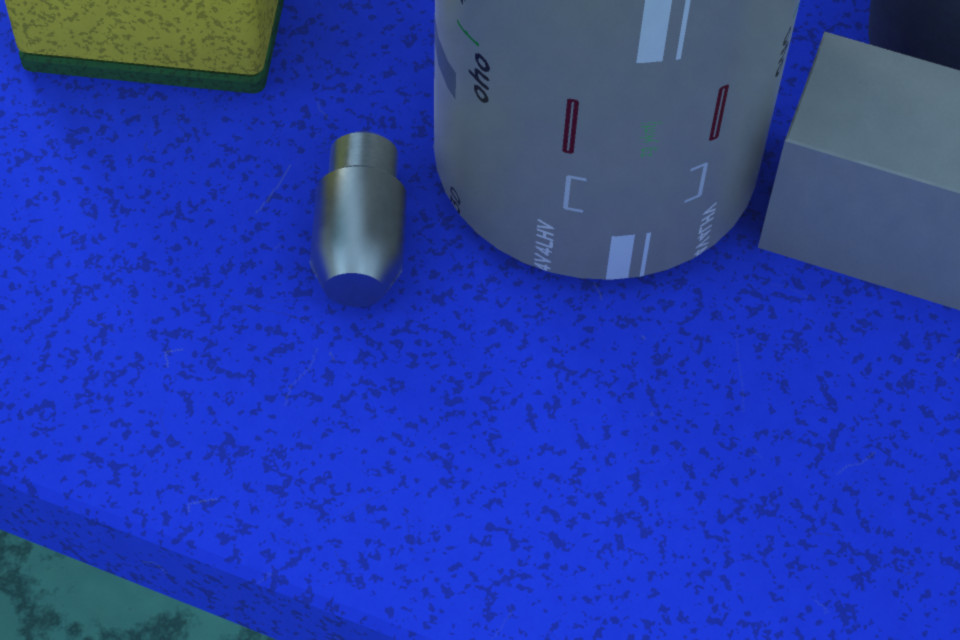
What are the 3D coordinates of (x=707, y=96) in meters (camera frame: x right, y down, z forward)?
(0.045, -0.044, 0.385)

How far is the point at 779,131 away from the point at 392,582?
0.150 meters

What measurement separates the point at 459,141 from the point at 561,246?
32mm

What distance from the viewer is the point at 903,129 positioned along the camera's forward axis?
414 millimetres

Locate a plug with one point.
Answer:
(359,221)

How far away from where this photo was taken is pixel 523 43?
1.233ft

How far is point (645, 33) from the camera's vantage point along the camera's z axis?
0.364 meters

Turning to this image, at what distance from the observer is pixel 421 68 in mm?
473

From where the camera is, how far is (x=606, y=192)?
40.6 centimetres

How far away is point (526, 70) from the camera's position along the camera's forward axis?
0.382 meters

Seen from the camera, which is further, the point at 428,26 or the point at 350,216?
the point at 428,26

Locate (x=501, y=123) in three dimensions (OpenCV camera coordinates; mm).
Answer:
(4, -41, 400)

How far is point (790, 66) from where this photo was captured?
0.476 m

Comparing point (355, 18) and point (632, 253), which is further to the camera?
point (355, 18)

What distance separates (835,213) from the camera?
0.426 meters

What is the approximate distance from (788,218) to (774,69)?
0.045 metres

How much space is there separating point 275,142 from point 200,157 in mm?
18

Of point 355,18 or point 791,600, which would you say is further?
point 355,18
